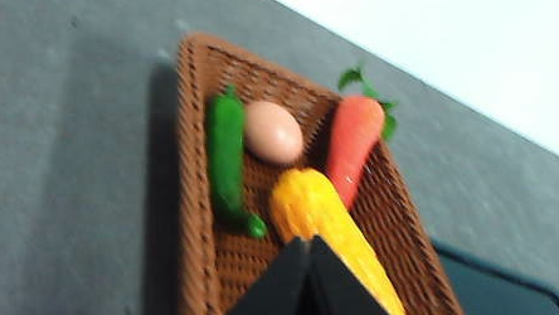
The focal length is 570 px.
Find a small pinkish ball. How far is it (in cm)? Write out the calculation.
Position in the image: (271, 132)
Edge pixels: (274, 102), (274, 164)
Apparent span = 164 - 102 = 62 px
Actual span ≈ 4.8 cm
Distance from the camera = focal length × actual span / apparent span = 570 × 4.8 / 62 = 44.1 cm
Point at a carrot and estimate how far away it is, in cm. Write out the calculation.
Position in the image: (351, 144)
Edge pixels: (329, 147), (370, 154)
Apparent span = √((370 - 329)² + (154 - 147)²) = 42 px
Actual span ≈ 3.4 cm
Distance from the camera = focal length × actual span / apparent span = 570 × 3.4 / 42 = 46.1 cm
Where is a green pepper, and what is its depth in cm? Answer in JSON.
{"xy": [229, 160], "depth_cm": 38.3}
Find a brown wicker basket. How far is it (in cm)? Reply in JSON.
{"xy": [199, 228], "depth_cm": 28.4}
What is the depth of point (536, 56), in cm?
94.9
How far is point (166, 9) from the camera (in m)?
0.575
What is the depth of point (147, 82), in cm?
46.1
